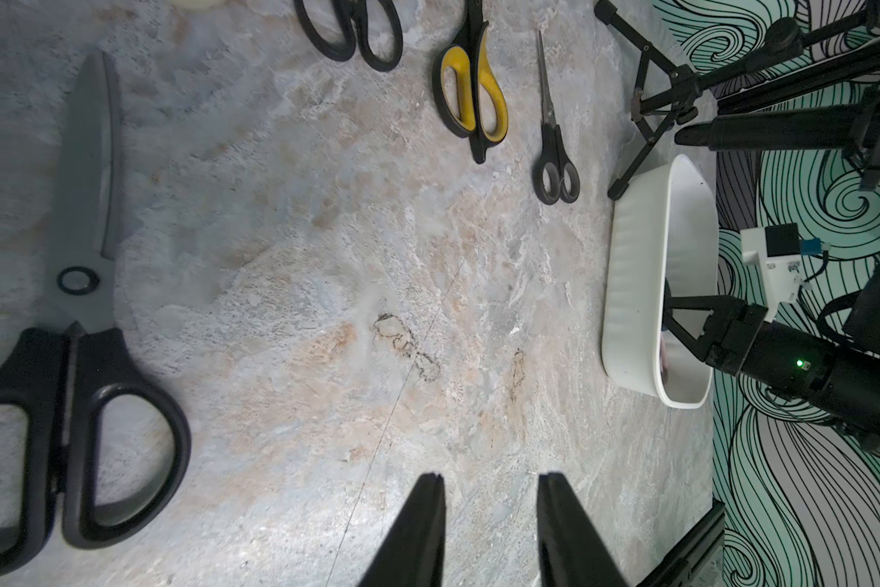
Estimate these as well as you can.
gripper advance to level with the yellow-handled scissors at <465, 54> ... 0.22 m.
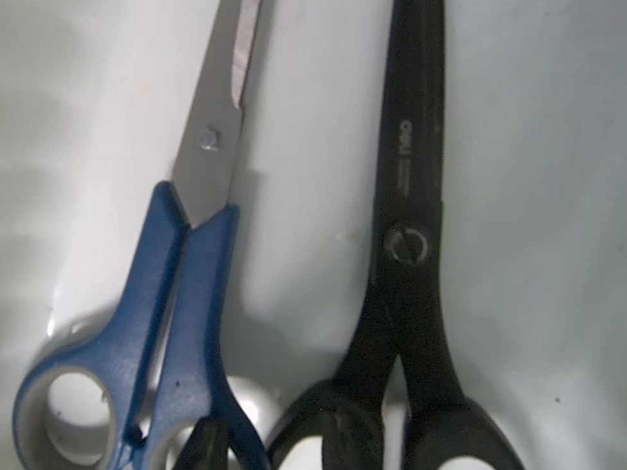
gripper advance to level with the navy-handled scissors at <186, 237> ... 0.02 m.
